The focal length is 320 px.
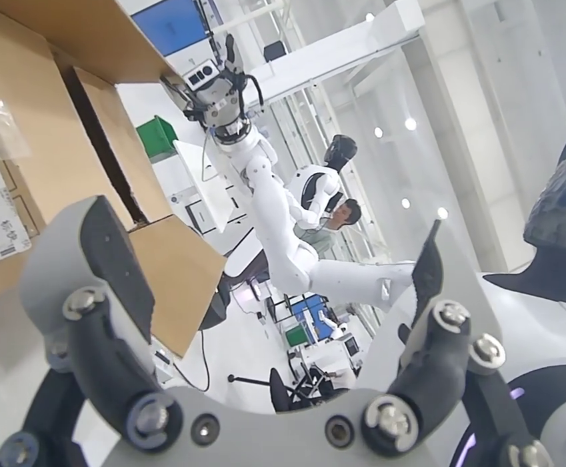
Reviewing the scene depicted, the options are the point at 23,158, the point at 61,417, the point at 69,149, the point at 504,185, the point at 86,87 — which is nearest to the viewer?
the point at 61,417

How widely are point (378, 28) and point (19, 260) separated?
509.3cm

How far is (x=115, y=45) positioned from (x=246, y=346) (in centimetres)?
359.4

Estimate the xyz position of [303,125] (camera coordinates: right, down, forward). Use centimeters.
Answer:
(44.5, -225.9, 653.9)

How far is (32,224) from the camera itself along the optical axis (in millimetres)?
231

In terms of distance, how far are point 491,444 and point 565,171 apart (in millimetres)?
562

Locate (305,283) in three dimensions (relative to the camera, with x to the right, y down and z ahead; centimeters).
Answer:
(4.9, 10.7, 69.6)

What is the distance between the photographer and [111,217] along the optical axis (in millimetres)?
104

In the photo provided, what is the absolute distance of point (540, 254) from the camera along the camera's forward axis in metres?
0.479

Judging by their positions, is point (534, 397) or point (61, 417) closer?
point (61, 417)

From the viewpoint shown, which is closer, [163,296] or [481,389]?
[481,389]

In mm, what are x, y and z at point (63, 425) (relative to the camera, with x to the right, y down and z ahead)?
(-52, 45, 74)

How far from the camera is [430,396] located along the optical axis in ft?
0.225

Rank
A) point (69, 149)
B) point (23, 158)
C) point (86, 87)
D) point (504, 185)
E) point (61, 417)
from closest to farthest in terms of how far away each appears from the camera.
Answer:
1. point (61, 417)
2. point (23, 158)
3. point (69, 149)
4. point (86, 87)
5. point (504, 185)

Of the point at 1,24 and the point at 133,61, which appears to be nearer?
the point at 1,24

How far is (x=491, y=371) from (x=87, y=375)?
0.304 feet

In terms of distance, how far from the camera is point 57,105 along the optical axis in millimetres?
289

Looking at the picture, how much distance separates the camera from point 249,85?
1.661ft

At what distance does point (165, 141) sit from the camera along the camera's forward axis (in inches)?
81.02

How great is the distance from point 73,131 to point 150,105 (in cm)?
398.9

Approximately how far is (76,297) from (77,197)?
0.237 meters

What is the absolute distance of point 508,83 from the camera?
381.5 centimetres

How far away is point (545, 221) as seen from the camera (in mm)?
458
